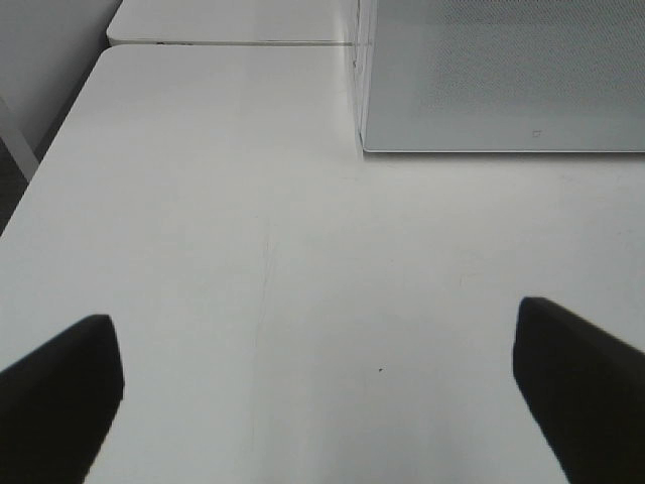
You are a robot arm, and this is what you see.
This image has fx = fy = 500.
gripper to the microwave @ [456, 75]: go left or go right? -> To center on the microwave, the arm must translate right.
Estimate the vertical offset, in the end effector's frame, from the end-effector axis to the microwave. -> The end-effector-frame vertical offset from the gripper line to the microwave comes out to 1.4 in up.
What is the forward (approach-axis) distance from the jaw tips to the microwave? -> Looking down the gripper's axis, the fingertips are behind the microwave by 14.1 in.
